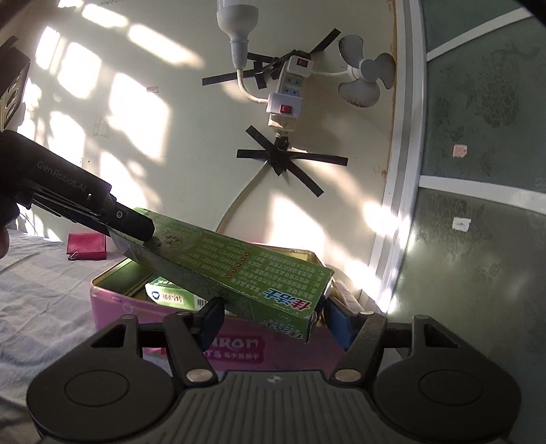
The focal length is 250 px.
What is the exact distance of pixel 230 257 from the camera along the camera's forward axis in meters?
0.137

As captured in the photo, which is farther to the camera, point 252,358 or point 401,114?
point 401,114

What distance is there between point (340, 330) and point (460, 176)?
13.54 inches

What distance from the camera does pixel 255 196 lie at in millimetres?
503

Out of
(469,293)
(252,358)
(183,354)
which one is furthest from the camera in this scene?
(469,293)

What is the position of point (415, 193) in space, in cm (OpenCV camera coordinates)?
(25.8, -8.4, 41.3)

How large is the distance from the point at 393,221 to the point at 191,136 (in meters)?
0.446

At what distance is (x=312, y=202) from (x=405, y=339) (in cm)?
45.4

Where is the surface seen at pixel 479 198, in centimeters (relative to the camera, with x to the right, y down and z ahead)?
(27.6, -5.5, 25.7)

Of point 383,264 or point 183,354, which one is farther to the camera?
point 383,264

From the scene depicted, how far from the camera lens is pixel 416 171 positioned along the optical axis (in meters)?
0.404

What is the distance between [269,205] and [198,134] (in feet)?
0.684

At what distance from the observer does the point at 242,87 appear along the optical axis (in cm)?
38.7

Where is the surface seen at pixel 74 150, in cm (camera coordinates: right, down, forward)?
(-48.8, -21.4, 43.4)

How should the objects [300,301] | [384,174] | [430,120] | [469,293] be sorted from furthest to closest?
[384,174]
[430,120]
[469,293]
[300,301]

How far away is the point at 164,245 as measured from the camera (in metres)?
0.148

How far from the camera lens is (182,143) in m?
0.463

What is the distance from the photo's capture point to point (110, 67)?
0.390 meters

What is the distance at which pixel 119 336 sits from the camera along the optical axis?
0.072 m

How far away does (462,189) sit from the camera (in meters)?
0.292

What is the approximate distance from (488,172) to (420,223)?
0.569ft

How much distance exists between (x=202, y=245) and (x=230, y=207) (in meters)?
0.369

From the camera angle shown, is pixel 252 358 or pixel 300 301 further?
pixel 252 358
